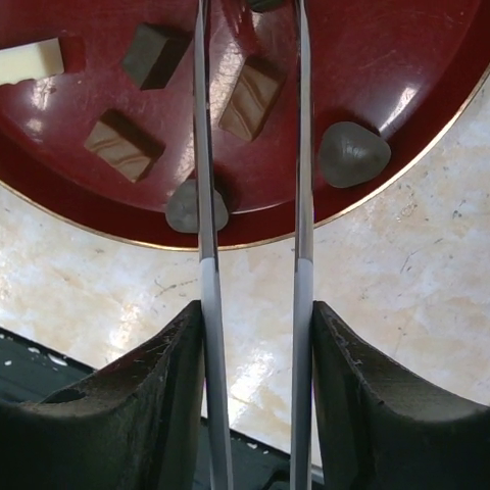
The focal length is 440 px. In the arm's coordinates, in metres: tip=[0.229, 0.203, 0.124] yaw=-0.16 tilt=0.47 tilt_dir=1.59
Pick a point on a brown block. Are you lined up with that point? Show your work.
Brown block: pixel (249, 97)
Where the gripper would land: (278, 215)
Offset right in the picture ≈ -0.014 m
Offset up in the picture ≈ 0.061 m
Picture right, in the arm's axes = (cos(yaw), sin(yaw)) = (cos(-0.16), sin(-0.16)) = (0.987, -0.159)
Picture up, in the arm's axes = (-sin(yaw), cos(yaw)) = (0.159, 0.987)
Move = offset right × picture right + offset up × picture up = -0.014 × (0.987, -0.159) + 0.061 × (0.159, 0.987) = (-0.004, 0.062) m
Goal = tip + move = (0.229, 0.203) + (-0.004, 0.062) = (0.225, 0.265) m
Length of the move = √((-0.004)² + 0.062²) = 0.062 m
Lined up (within 0.02 m)? 0.062 ≥ 0.02, so no
